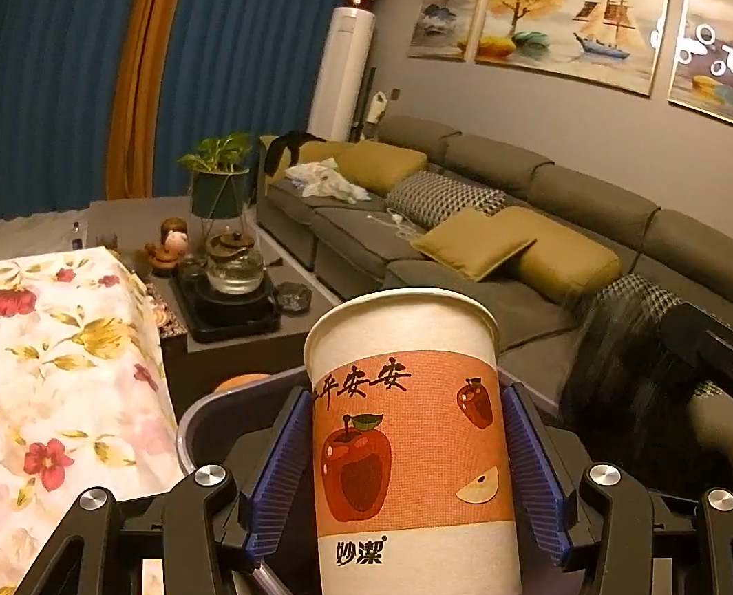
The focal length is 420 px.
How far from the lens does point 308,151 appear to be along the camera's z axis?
2677 mm

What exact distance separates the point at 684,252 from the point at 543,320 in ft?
2.39

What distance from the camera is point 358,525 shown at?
8.3 centimetres

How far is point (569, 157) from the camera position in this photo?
1938 mm

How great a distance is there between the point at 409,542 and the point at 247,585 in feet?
0.47

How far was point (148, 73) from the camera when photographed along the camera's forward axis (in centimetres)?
237.1

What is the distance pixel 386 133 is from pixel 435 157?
592 mm

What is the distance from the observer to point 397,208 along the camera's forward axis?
2.27m

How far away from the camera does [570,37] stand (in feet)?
5.79

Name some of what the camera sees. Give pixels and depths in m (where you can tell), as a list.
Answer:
- glass kettle (235,274)
- dark trash bin (221,412): 0.215 m
- floral cloth (22,350)
- grey sofa (523,311): 1.428 m

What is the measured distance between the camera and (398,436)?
0.09 metres

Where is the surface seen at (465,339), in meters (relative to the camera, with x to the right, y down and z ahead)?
(0.025, 0.011, 0.105)

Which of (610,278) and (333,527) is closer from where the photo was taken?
(333,527)

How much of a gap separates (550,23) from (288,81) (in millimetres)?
2035

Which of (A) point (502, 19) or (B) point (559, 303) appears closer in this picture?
(B) point (559, 303)

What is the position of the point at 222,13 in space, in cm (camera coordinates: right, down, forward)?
(-111.9, -206.8, 244.3)

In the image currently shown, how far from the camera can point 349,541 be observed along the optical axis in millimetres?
82

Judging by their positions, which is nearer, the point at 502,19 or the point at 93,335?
the point at 93,335
